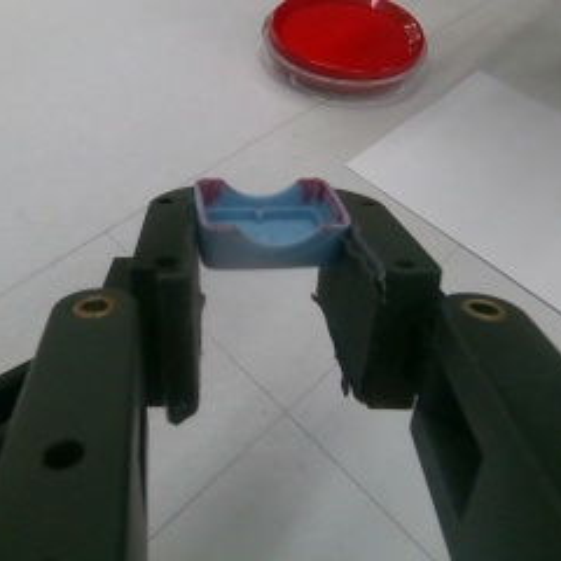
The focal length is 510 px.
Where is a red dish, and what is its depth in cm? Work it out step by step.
Location: (344, 40)
Edges: (272, 46), (424, 46)
Span in the image = 424 - 272 = 152 px
Real span: about 7.4 cm
Depth = focal length * real span / span in the image = 510 * 7.4 / 152 = 24.8 cm
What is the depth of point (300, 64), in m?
0.230
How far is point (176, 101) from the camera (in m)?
0.233
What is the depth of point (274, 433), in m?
0.146
